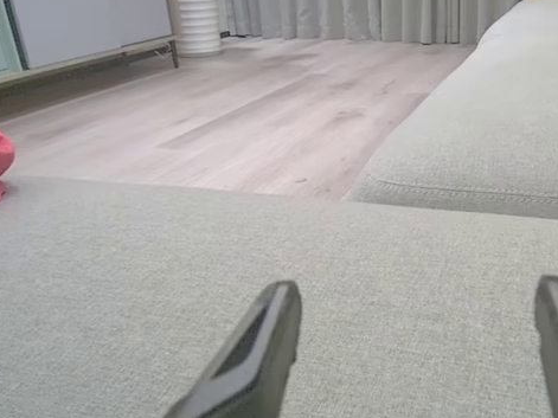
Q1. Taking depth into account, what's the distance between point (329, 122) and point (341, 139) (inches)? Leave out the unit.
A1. 7.6

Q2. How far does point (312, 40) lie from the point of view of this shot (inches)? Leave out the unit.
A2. 156.2

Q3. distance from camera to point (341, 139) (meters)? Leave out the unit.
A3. 1.940

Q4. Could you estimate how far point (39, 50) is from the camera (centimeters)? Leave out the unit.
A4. 254.3

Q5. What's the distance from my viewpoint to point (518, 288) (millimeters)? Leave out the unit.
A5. 312

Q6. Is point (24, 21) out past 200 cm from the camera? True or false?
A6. True.

